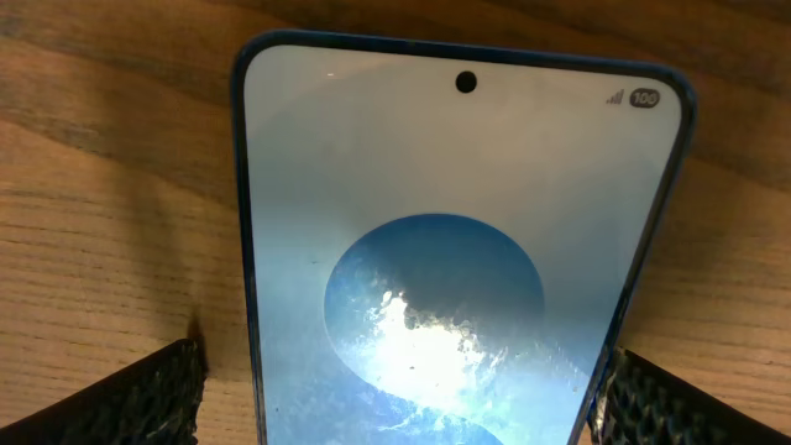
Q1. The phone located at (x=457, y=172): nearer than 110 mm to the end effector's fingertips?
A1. Yes.

